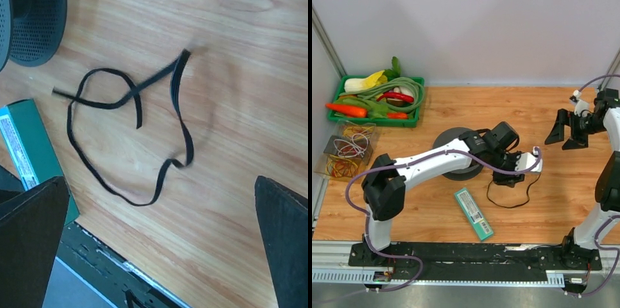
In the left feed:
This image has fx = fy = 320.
Is point <263, 182> less than 26 cm away from where the picture was taken? Answer yes or no.
Answer: yes
At what distance from the camera does point <236, 83> appear, in centimeters?
Answer: Point <236, 83> lies at roughly 25.4 cm from the camera.
Tell me how far it is between point <211, 82> and point <263, 182>. I need it in centimeters.
Answer: A string stretched from point <211, 82> to point <263, 182> would measure 15.1 cm.
Is point <142, 59> nearer than 20 cm to the camera or not? Answer yes or no.
Answer: no
Hey, which is nearer the camera, point <39, 148> or point <102, 19>?
Answer: Of point <39, 148> and point <102, 19>, nearest the camera position is point <102, 19>.
Is point <211, 82> further away from the camera than point <153, 281>? Answer yes or no.
Answer: no
how far apart point <153, 281> and point <39, 148>
I need it in centimeters.
Answer: Going straight from point <153, 281> to point <39, 148> covers 24.1 cm.
Judging from the image, how far is point <142, 59> from point <102, 19>, in centimeters?
Answer: Point <142, 59> and point <102, 19> sit about 5.9 cm from each other.
